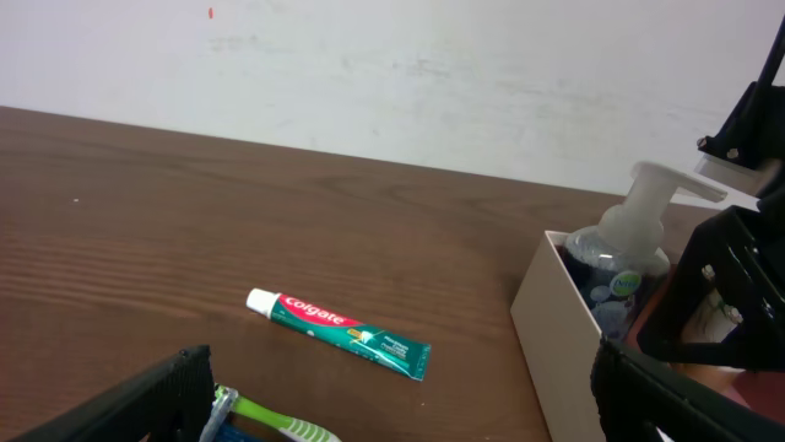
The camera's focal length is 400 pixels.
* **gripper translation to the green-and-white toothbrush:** 9 cm left, 13 cm down, 10 cm forward
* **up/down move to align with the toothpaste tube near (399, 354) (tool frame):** 14 cm down
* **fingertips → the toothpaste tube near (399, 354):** 21 cm
